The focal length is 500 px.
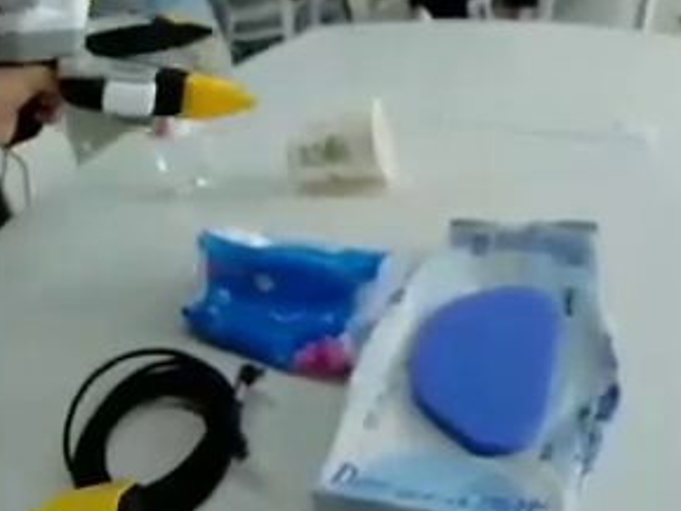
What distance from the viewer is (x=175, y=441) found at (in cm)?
24.9

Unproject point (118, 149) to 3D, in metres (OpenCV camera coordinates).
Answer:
(-0.336, -0.157, 0.689)

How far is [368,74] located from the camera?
0.728m

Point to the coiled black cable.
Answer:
(156, 413)

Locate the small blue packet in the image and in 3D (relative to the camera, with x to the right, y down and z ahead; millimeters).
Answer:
(281, 297), at (-36, 26, 305)

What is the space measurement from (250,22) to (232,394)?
301.3 cm

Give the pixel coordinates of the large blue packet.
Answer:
(430, 488)

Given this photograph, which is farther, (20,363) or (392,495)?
(20,363)

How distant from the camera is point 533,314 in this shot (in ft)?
0.840

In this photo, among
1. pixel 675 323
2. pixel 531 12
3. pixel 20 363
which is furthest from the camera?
pixel 531 12

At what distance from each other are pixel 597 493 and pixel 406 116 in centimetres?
46.2

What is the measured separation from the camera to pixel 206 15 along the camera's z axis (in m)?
2.636

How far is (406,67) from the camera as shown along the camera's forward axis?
726mm

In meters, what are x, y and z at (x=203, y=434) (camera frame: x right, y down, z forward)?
(-0.072, 0.089, 0.236)

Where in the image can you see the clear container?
(182, 161)

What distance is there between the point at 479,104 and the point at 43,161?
191.9 cm

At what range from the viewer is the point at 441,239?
1.146 feet

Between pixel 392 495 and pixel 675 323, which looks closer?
pixel 392 495

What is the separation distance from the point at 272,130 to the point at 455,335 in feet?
1.375

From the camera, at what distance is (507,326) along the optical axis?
0.252 metres

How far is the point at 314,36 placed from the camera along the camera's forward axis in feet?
3.568
